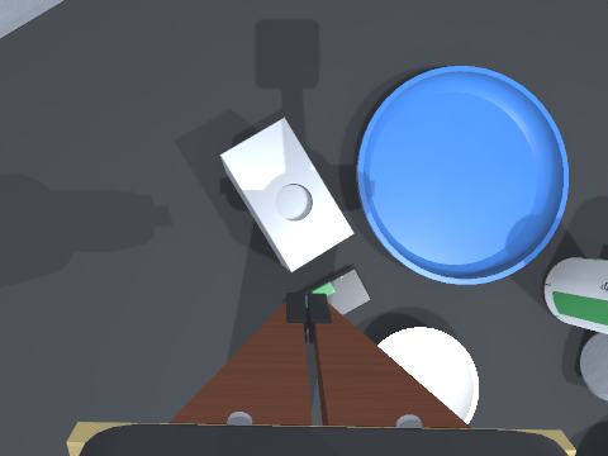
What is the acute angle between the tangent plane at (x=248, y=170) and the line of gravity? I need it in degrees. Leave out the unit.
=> 90
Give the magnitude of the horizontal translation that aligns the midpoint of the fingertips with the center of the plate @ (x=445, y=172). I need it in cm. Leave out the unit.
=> 15.6
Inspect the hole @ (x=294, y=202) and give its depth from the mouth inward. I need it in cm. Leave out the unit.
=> 0.5
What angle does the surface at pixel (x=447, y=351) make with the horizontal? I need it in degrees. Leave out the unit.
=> 55
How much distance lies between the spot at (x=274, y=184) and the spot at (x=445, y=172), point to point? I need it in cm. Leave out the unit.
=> 15.2
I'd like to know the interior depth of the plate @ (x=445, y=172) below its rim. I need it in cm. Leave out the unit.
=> 1.6
